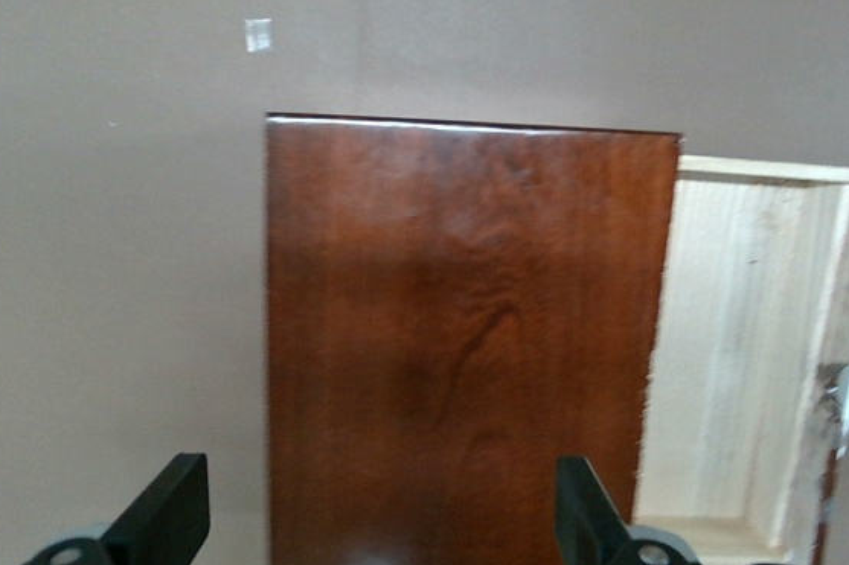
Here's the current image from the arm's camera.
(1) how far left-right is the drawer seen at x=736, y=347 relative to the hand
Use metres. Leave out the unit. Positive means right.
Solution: 0.272
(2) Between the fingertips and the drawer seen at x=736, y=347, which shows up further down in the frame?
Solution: the fingertips
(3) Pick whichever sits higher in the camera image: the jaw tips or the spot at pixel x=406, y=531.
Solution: the jaw tips
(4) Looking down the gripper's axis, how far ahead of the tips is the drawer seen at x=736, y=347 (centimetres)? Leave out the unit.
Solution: 32.1
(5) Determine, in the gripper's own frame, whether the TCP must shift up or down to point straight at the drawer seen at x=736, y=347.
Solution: down
